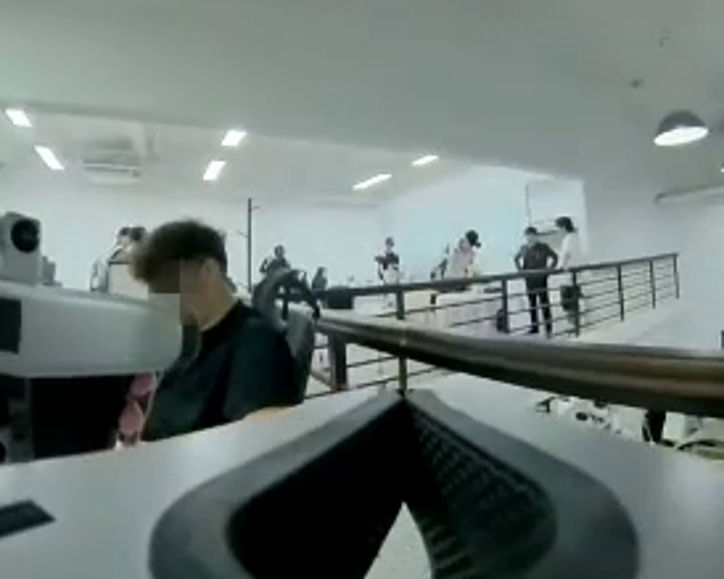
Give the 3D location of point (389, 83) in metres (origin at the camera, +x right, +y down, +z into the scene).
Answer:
(0.202, -1.678, 2.933)

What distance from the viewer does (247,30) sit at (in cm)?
236.3

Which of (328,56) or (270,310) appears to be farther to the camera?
(328,56)

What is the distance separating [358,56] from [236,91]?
1.010 metres

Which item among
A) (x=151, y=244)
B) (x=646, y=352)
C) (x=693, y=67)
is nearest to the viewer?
(x=646, y=352)

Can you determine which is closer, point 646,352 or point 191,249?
point 646,352

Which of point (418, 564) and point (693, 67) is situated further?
point (693, 67)

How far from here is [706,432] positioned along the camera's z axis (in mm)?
5672

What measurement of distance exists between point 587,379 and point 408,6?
337.4cm

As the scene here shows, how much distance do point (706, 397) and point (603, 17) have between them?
4.032m

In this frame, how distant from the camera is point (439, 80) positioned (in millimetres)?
3114

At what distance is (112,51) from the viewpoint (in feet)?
6.690

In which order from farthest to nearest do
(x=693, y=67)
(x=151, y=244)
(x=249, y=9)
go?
(x=693, y=67), (x=249, y=9), (x=151, y=244)

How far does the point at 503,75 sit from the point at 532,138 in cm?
79.5

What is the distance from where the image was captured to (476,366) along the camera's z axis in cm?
72.2

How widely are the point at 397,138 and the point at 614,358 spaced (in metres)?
2.940

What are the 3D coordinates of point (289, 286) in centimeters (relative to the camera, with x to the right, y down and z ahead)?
(-18.6, -0.4, 102.5)

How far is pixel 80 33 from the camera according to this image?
6.296ft

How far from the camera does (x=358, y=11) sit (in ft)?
8.633

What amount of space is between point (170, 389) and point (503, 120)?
3731mm

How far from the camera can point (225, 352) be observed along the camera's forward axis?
97.6 cm

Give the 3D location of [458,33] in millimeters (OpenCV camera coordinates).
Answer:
(855, -2325, 3033)

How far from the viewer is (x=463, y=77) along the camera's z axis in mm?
3213
